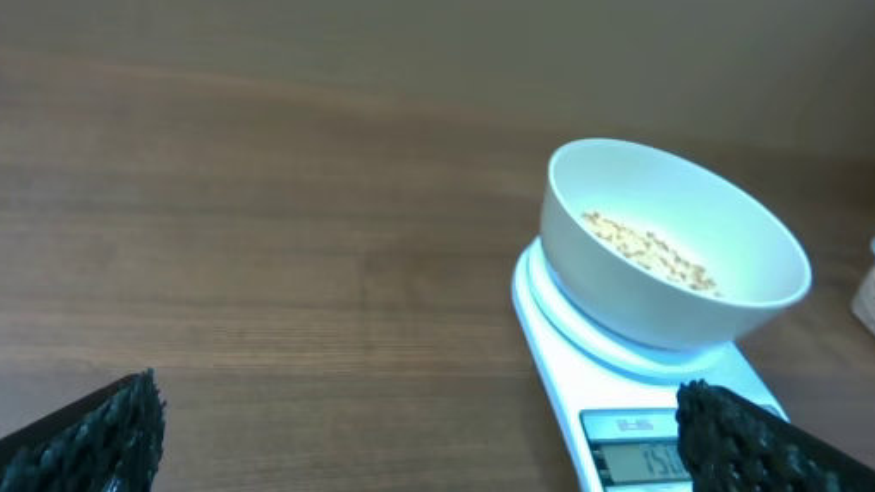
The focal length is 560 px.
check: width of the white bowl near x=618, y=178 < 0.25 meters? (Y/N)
Y
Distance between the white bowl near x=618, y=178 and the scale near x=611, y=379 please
15.7 centimeters
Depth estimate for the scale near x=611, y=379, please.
33.1 centimeters
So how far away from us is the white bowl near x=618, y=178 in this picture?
42.1 centimeters
